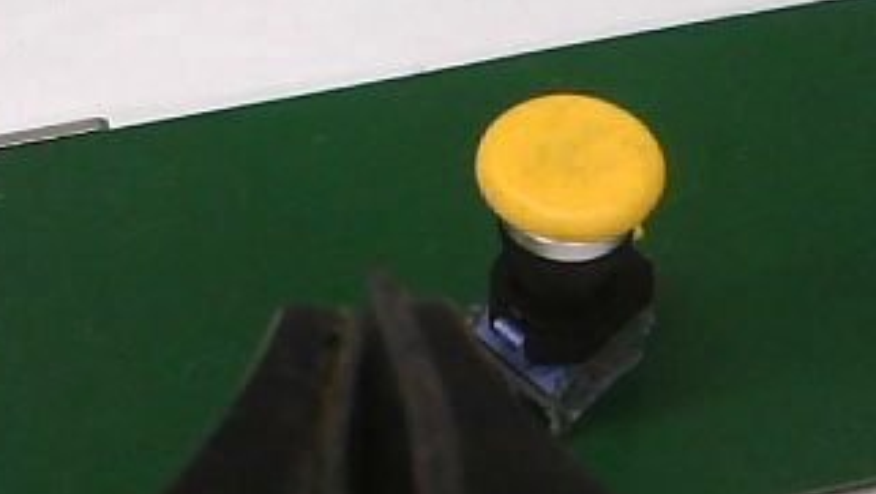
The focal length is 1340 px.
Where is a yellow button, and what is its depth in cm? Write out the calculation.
Position in the image: (568, 170)
Opposite edges: (476, 167), (664, 167)
Apparent size = 664 - 476 = 188 px
Actual size ≈ 3.6 cm
Distance = focal length * actual size / apparent size = 1340 * 3.6 / 188 = 25.7 cm
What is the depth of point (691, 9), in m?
0.502
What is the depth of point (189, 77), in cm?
49.5
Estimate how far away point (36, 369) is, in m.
0.333
